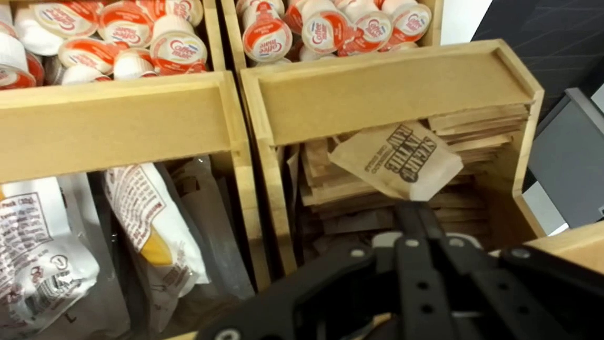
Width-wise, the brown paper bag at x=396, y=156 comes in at 5.0 centimetres.
